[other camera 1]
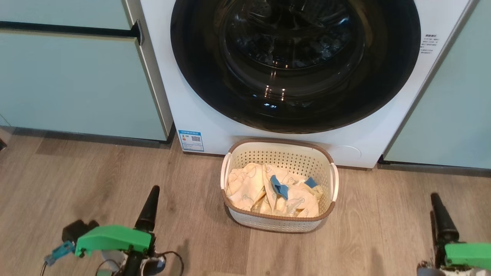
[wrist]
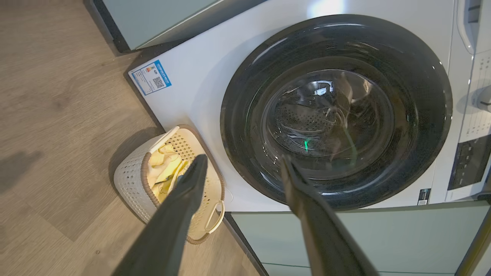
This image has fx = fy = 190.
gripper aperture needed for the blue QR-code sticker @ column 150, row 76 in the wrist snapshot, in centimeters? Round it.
7 centimeters
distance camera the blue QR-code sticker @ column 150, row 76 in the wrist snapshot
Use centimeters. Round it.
51 centimeters
